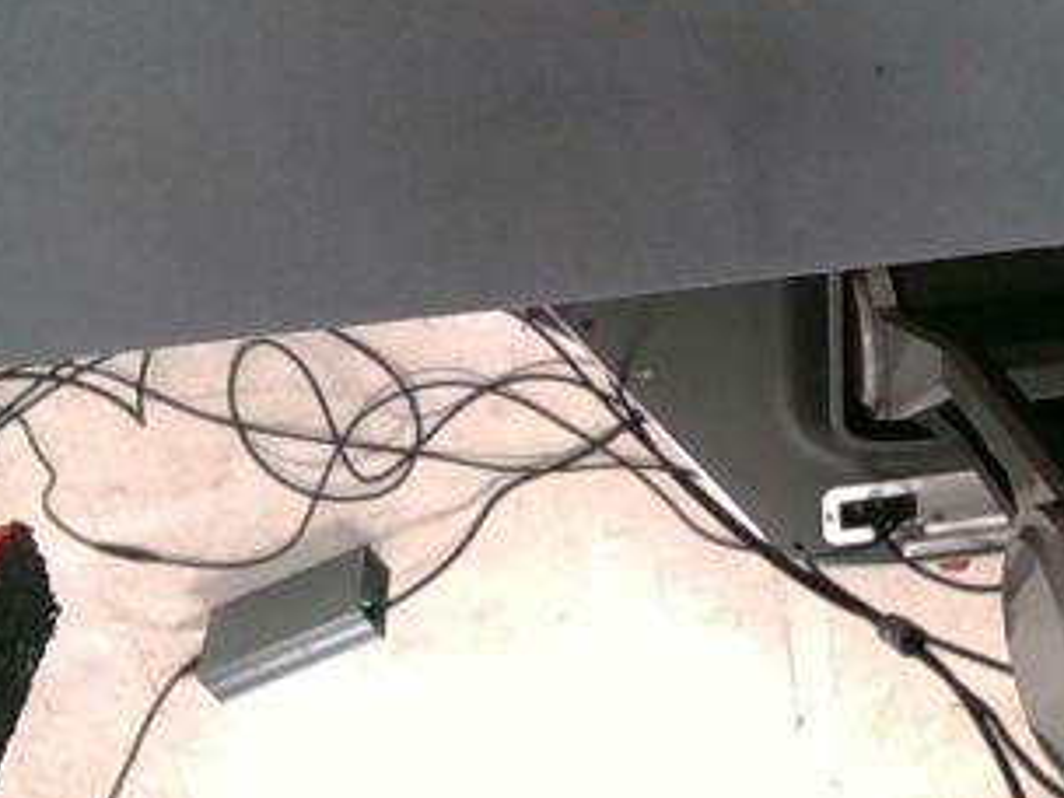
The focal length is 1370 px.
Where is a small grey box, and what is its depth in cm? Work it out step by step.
Position in the image: (281, 628)
Endpoints: (197, 663), (387, 583)
Span in pixels = √((387 - 197)² + (663 - 583)²) = 206 px
Physical span ≈ 22.5 cm
Depth = focal length · physical span / span in pixels = 1370 · 22.5 / 206 = 149.6 cm
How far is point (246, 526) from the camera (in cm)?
143.0
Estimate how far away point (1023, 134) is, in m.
0.246
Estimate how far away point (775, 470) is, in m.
1.005
